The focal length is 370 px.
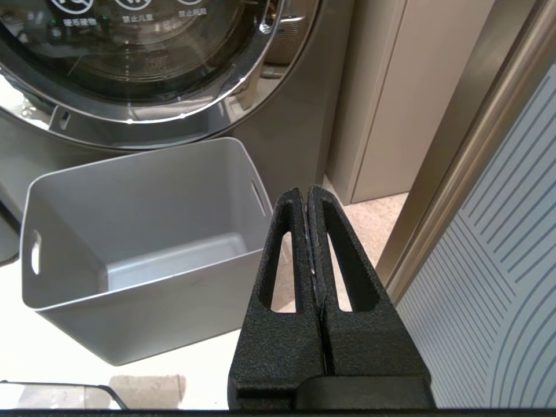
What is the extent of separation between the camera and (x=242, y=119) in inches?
25.72

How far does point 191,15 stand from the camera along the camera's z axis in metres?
0.51

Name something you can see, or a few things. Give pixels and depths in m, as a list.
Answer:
- basket (146, 248): 0.818 m

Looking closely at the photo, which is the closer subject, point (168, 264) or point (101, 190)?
point (101, 190)

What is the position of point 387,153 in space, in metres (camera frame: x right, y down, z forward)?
(0.239, -0.122, 0.824)

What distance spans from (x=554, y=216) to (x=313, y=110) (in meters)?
0.48

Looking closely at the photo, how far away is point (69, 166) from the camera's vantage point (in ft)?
2.14

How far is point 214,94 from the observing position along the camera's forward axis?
60.4cm

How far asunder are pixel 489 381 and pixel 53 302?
588mm

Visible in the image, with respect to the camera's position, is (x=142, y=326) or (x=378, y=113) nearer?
(x=142, y=326)

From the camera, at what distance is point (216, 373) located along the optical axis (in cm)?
69.8

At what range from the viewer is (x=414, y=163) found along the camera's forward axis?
0.88m

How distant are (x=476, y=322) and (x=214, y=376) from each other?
0.48 metres

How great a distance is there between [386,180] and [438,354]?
470mm

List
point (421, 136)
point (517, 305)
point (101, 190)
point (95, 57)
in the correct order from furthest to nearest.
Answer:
point (421, 136)
point (101, 190)
point (95, 57)
point (517, 305)

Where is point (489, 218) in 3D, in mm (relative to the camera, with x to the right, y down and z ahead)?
(208, 10, 367)

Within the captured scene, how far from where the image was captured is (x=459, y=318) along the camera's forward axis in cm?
45.4

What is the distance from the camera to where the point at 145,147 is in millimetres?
638
